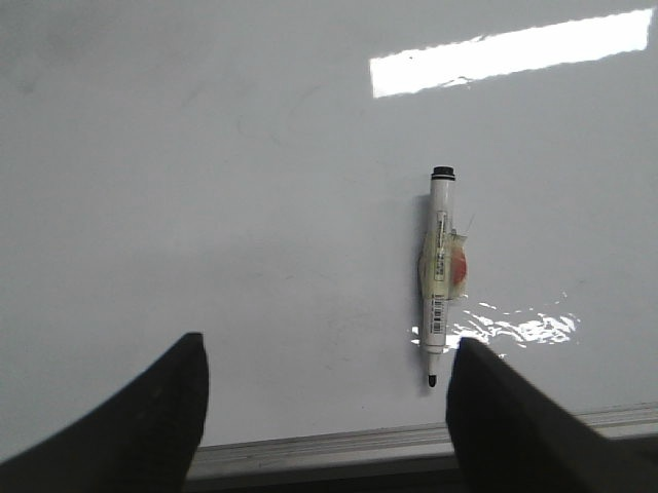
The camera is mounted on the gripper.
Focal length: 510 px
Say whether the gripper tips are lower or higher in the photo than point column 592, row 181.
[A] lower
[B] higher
[A]

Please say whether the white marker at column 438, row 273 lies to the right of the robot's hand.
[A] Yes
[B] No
[A]

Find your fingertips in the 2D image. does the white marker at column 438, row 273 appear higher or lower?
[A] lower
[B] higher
[B]

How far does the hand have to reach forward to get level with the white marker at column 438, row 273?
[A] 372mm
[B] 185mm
[B]

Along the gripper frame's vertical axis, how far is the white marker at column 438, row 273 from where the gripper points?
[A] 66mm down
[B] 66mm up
[A]

